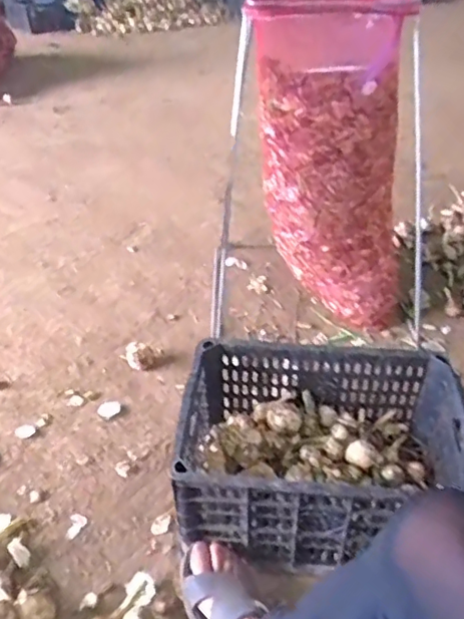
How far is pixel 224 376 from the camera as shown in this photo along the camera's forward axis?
104.3cm

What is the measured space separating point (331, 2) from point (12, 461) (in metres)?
1.006

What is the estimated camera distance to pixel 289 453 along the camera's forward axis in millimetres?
993

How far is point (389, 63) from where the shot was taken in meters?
0.998

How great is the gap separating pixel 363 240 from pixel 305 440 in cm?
49.2

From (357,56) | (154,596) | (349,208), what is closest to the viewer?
(154,596)

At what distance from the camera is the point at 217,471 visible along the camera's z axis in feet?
3.121

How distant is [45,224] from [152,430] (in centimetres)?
91.6

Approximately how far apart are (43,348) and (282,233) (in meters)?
0.607

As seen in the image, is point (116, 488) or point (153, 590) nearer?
point (153, 590)

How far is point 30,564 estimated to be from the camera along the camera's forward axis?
0.912 m

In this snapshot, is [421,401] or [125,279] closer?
[421,401]

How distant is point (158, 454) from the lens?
107.2 cm

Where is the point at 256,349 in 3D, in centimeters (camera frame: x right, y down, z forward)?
(4.2, 7.1, 100.4)

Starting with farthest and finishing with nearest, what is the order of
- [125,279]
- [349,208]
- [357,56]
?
1. [125,279]
2. [349,208]
3. [357,56]

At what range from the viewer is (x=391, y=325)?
1.403 meters

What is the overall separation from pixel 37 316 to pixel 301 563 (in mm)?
873

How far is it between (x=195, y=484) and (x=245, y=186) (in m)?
1.198

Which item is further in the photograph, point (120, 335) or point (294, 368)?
point (120, 335)

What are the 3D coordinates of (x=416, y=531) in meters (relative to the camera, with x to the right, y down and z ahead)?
(0.141, 0.169, 0.434)

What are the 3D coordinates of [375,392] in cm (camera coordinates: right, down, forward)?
(26.2, 15.2, 104.1)

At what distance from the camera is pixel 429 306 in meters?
1.455

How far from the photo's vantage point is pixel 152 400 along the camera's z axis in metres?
1.198
